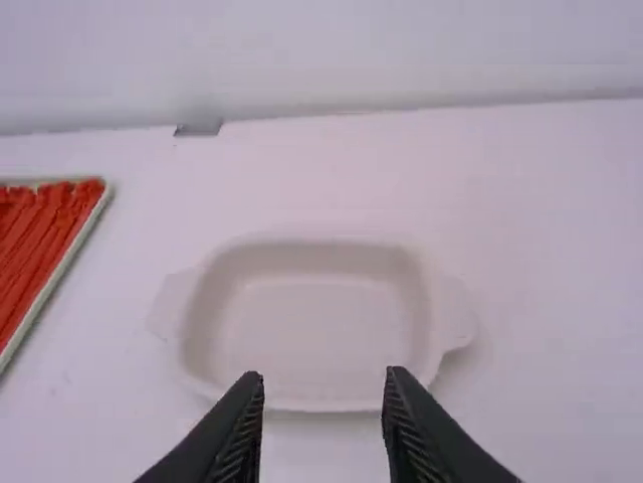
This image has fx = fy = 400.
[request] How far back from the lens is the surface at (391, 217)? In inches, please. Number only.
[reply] 15.6
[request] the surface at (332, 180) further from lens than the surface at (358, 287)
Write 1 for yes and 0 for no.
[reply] 1
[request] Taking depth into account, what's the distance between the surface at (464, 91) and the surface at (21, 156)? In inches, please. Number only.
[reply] 23.8
